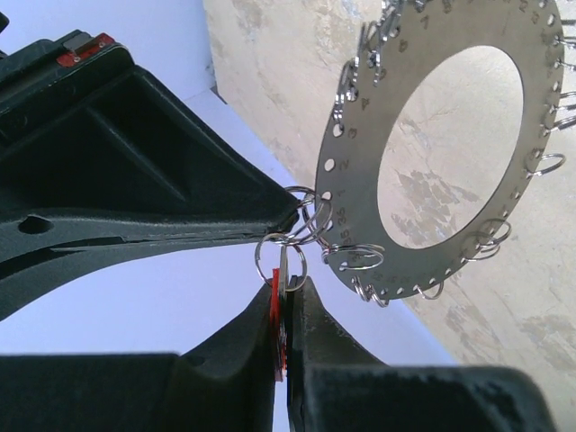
I want to know how far the point at 13,30 is from the camera. I need it in centimeters. Answer: 60.2 cm.
how far away is the point at 456,127 from the camera in this shot
I need it in centimeters. Answer: 36.8 cm.
Between the point at 418,90 and the point at 497,76, what's closest to the camera? Answer: The point at 497,76.
How much is the distance from the point at 497,76 to the point at 195,128 (centimeters)? Answer: 27.4 cm.
